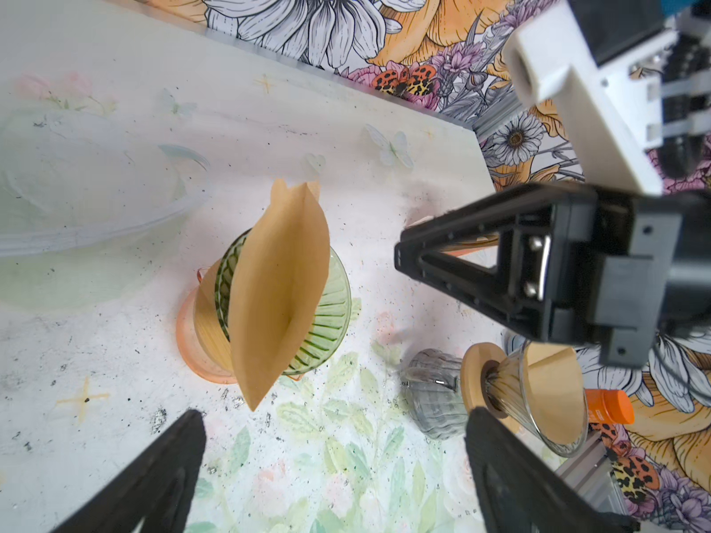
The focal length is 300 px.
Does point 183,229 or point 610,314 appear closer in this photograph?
point 610,314

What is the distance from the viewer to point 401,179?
0.567 metres

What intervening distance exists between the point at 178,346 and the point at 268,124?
12.13 inches

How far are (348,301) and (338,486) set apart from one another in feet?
0.770

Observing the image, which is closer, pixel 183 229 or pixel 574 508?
pixel 574 508

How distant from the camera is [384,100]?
0.616 metres

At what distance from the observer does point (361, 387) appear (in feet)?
1.278

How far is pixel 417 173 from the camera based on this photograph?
603 mm

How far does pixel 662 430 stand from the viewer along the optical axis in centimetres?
61.7

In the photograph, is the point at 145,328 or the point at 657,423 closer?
the point at 145,328

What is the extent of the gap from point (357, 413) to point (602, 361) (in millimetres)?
294

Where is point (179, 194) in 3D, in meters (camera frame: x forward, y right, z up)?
(0.328, -0.202, 0.077)

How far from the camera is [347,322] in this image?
0.216m

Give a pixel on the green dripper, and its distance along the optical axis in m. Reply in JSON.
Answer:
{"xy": [325, 322], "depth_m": 0.212}

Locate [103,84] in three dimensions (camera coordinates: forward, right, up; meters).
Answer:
(0.315, -0.285, 0.192)

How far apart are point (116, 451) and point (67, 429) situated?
0.040m

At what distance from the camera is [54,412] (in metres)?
0.226

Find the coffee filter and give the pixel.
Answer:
(280, 295)

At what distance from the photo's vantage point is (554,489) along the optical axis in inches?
2.66
